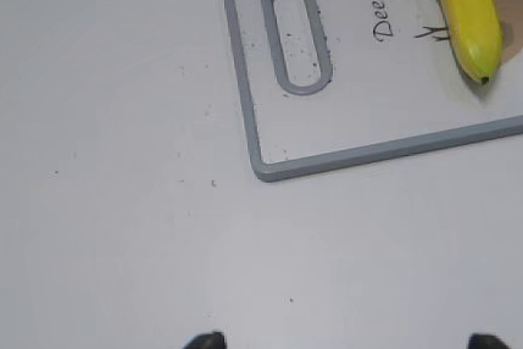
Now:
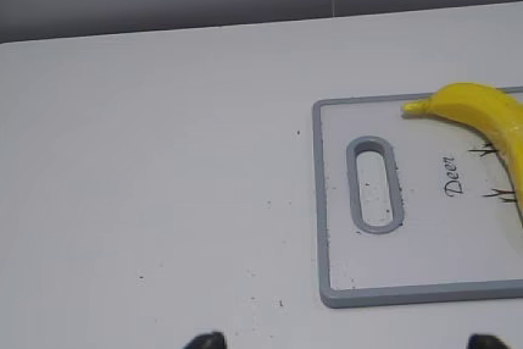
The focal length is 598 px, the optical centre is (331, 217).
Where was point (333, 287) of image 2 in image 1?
[265, 161]
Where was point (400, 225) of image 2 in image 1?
[329, 81]
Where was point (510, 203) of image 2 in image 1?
[443, 41]
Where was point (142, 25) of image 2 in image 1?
out of view
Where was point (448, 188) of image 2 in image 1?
[377, 31]
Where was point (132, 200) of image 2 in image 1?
[26, 83]
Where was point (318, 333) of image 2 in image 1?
[256, 211]
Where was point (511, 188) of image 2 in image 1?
[444, 24]
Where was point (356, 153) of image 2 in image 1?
out of view
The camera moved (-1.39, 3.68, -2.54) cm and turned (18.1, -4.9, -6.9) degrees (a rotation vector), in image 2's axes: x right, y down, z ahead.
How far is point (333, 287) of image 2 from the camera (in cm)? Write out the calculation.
In image 1: (265, 161)
Lens distortion: small
Corrected for the turn = (265, 161) rotated by (-18.1, 4.9, 6.9) degrees = (312, 347)
Shift in y = 347 − 287 = 60 px
Pixels from centre = 347 − 217 = 130 px
Depth = (focal length × move down − pixels from centre × move ahead) / shift = (598 × 3.68 − 130 × (-2.54)) / 60 = (2200.64 − (-330.2)) / 60 = 2530.84 / 60 = 42.2 cm
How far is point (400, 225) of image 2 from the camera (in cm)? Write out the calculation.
In image 1: (329, 81)
Lens distortion: small
Corrected for the turn = (329, 81) rotated by (-18.1, 4.9, 6.9) degrees = (385, 276)
Shift in y = 276 − 225 = 51 px
Pixels from centre = 276 − 217 = 59 px
Depth = (focal length × move down − pixels from centre × move ahead) / shift = (598 × 3.68 − 59 × (-2.54)) / 51 = (2200.64 − (-149.86)) / 51 = 2350.5 / 51 = 46.1 cm
